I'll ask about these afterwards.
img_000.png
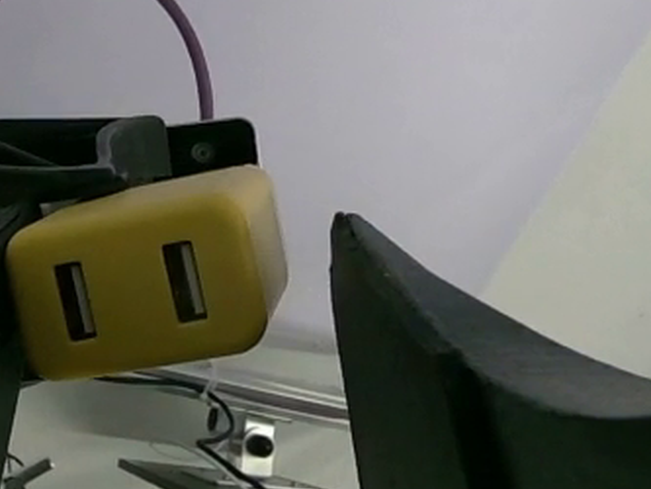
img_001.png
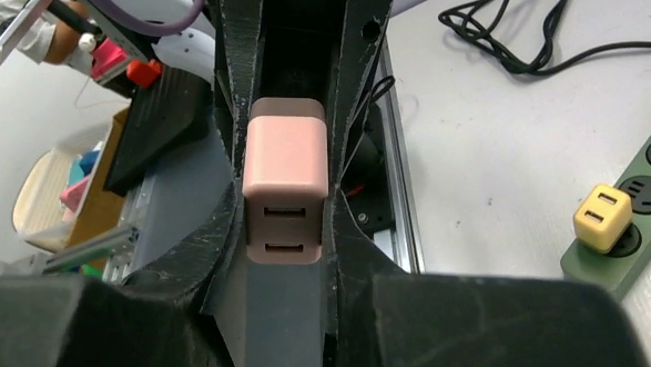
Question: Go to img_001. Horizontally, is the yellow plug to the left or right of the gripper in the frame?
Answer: right

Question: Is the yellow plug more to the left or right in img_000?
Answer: left

